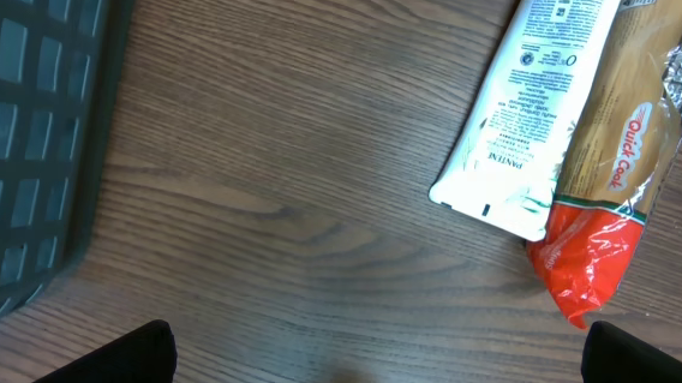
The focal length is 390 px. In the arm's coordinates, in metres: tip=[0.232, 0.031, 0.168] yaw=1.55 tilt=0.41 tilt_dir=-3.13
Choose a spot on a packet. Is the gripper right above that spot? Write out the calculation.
Packet: pixel (636, 123)
Where the gripper would land: (376, 243)
Gap right in the image: about 0.140 m
Gap up in the image: about 0.074 m
Image right, in the arm's axes = (cos(yaw), sin(yaw)) = (cos(1.55), sin(1.55)) = (0.021, 1.000)
Image up, in the arm's axes = (-sin(yaw), cos(yaw)) = (-1.000, 0.021)
Move = gap right * image right + gap up * image up = 0.140 * (0.021, 1.000) + 0.074 * (-1.000, 0.021) = (-0.071, 0.142) m
Goal = tip + move = (0.232, 0.031) + (-0.071, 0.142) = (0.161, 0.173) m
Length of the move = sqrt((-0.071)^2 + 0.142^2) = 0.159 m
Lined up (within 0.02 m)? 0.159 >= 0.02, so no
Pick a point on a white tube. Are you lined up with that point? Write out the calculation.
White tube: pixel (497, 181)
Where the gripper would land: (376, 243)
Gap right in the image: about 0.075 m
Gap up in the image: about 0.043 m
Image right, in the arm's axes = (cos(yaw), sin(yaw)) = (cos(1.55), sin(1.55)) = (0.021, 1.000)
Image up, in the arm's axes = (-sin(yaw), cos(yaw)) = (-1.000, 0.021)
Move = gap right * image right + gap up * image up = 0.075 * (0.021, 1.000) + 0.043 * (-1.000, 0.021) = (-0.041, 0.076) m
Goal = tip + move = (0.232, 0.031) + (-0.041, 0.076) = (0.191, 0.107) m
Length of the move = sqrt((-0.041)^2 + 0.076^2) = 0.086 m
Lined up (within 0.02 m)? 0.086 >= 0.02, so no
